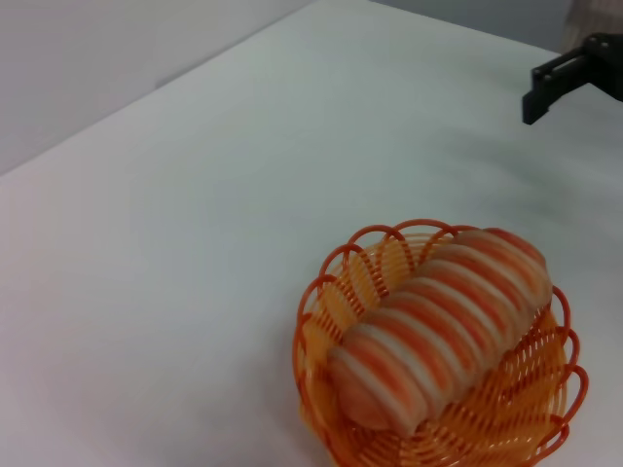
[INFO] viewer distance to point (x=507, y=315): 281 mm
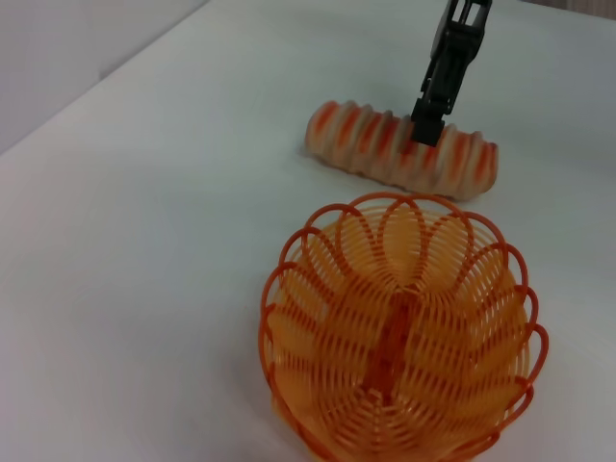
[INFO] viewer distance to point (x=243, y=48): 572 mm
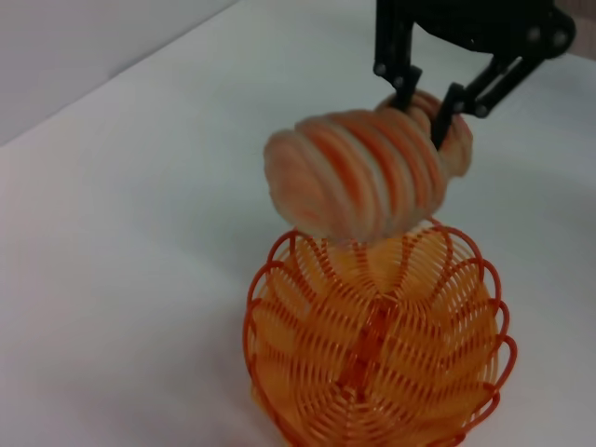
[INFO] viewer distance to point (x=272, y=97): 533 mm
